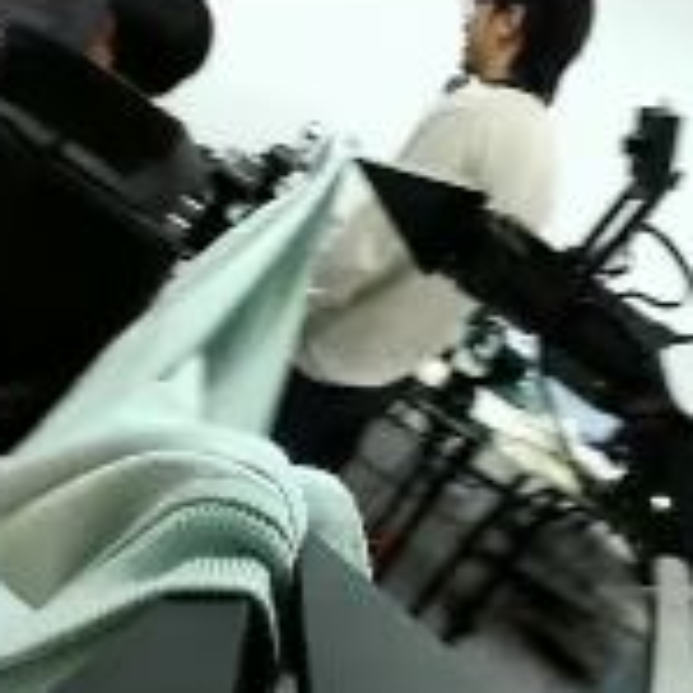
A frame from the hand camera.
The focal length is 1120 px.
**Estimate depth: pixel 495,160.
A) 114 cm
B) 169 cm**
B) 169 cm

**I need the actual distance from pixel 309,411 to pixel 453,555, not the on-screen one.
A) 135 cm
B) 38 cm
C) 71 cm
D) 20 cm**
A) 135 cm

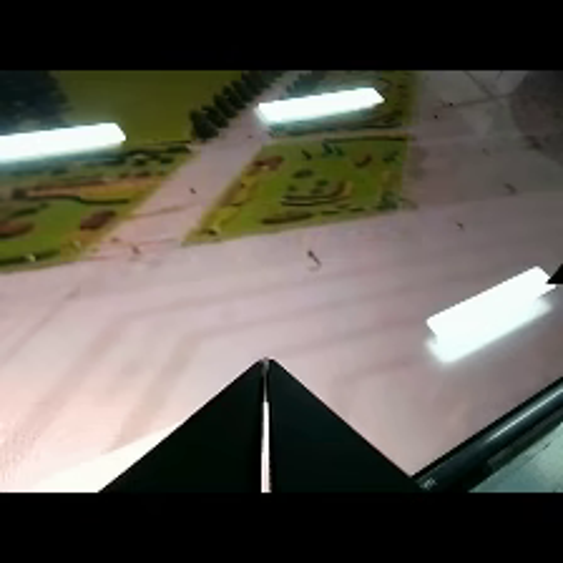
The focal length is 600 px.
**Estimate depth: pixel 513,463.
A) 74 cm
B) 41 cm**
B) 41 cm

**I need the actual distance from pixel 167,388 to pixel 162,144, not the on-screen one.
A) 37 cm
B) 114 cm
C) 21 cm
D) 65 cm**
C) 21 cm

